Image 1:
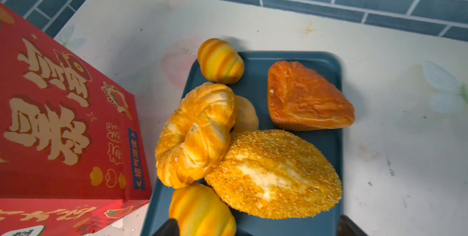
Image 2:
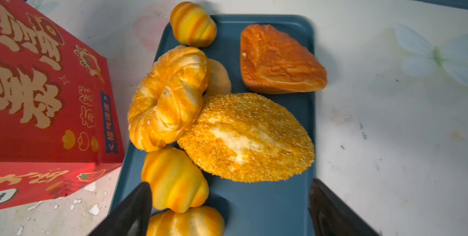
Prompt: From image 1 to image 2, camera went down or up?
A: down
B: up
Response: A

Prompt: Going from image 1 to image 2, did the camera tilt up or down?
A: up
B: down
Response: B

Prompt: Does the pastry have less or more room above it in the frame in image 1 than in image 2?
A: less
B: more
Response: B

